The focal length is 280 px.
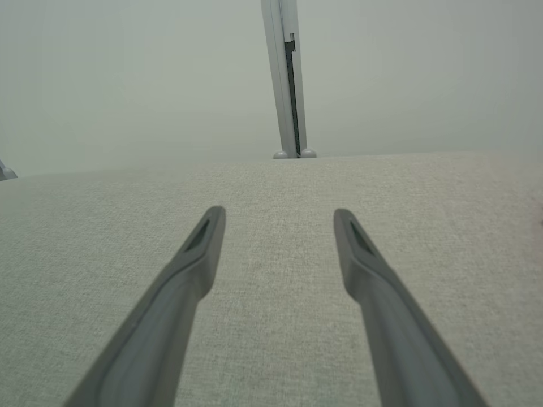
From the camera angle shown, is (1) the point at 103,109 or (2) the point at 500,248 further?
(1) the point at 103,109

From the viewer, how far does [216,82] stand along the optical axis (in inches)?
25.57

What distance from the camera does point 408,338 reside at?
0.06 metres

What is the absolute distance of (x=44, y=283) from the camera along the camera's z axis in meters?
0.26

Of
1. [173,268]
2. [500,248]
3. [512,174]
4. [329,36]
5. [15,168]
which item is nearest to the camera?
[173,268]

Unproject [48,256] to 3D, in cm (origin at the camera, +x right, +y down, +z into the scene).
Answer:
(-23.0, 5.5, 28.8)

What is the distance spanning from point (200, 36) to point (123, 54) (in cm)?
20.2

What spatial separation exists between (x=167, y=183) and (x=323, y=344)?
0.31 metres

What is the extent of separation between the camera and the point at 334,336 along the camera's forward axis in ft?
0.57

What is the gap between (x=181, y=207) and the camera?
328 millimetres

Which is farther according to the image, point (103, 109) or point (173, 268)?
point (103, 109)

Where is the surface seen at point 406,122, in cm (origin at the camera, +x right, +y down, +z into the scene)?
(30.9, -18.7, 61.7)

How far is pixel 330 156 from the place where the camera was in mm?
705

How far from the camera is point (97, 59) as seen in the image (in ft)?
2.19

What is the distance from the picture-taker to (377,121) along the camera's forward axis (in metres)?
0.63

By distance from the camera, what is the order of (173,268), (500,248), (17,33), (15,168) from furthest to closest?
(15,168)
(17,33)
(500,248)
(173,268)

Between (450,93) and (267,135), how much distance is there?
0.42 metres

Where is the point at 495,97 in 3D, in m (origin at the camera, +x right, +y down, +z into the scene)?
(0.471, -0.223, 0.546)

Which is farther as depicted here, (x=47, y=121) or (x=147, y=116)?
(x=47, y=121)

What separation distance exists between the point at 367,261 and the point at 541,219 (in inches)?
10.31

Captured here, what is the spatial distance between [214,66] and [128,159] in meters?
0.40

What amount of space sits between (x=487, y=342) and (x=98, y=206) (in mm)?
418

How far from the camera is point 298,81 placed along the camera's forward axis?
0.62 metres
